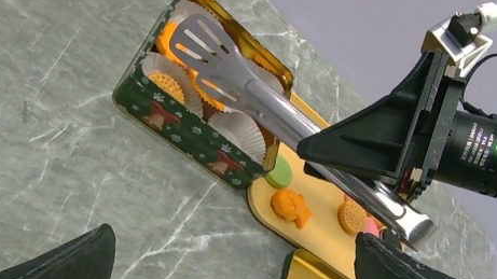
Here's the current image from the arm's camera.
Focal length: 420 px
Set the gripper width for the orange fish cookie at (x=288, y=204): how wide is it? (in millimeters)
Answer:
37 millimeters
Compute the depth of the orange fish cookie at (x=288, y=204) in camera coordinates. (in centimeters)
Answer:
49.5 centimeters
